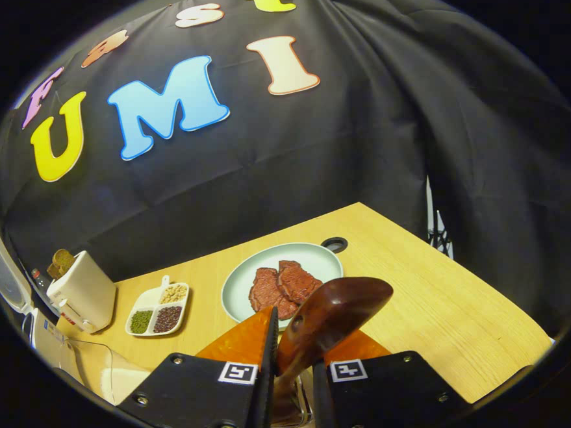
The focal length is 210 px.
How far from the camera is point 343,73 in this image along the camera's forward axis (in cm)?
51.8

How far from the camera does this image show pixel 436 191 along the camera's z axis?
23.23 inches

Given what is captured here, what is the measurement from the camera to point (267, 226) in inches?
24.60

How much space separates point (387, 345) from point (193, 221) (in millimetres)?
573

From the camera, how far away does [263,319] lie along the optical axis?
116 millimetres

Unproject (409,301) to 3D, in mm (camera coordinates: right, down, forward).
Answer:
(165, 131, 221)

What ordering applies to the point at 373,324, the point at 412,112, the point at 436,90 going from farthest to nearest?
the point at 412,112 > the point at 436,90 > the point at 373,324

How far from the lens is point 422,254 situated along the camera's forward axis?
293 millimetres

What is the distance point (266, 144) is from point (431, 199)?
61.6 centimetres

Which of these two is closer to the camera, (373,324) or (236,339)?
(236,339)

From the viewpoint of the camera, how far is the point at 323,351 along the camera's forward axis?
0.066 m

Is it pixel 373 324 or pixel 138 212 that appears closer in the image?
pixel 373 324

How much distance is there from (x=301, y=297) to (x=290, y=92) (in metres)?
0.592

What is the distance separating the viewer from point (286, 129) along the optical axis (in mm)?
552

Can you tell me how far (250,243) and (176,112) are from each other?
0.475 meters

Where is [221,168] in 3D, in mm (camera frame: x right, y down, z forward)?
(-179, -144, 552)

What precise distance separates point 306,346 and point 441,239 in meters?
0.878

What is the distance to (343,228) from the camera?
0.448m

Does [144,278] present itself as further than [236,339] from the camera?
Yes

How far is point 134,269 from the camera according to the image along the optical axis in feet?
1.805

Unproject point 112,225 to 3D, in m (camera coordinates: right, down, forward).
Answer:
(-0.553, 0.035, 0.496)

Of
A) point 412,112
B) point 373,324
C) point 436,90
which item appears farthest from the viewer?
point 412,112

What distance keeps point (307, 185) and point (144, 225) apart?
51.5 cm
